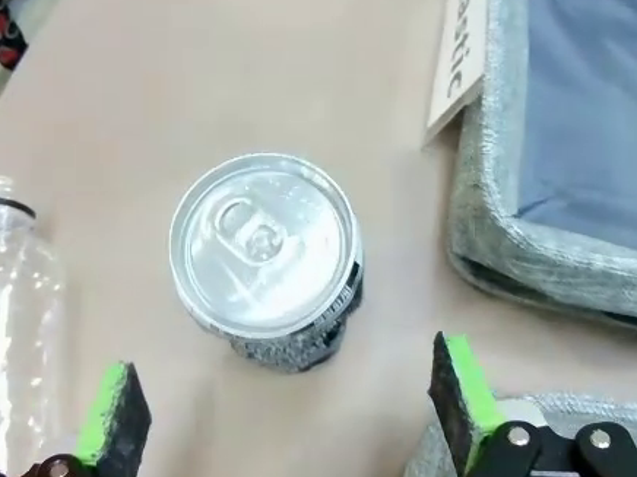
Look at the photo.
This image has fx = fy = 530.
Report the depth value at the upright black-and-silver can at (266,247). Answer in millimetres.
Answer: 147 mm
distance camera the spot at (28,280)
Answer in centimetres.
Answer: 24.8 cm
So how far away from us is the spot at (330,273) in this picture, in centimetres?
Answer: 14.5 cm
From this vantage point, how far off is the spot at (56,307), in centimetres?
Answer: 26.6 cm
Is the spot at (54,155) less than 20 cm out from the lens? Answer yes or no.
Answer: No
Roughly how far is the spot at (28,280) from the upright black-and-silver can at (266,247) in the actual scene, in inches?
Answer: 6.7 in
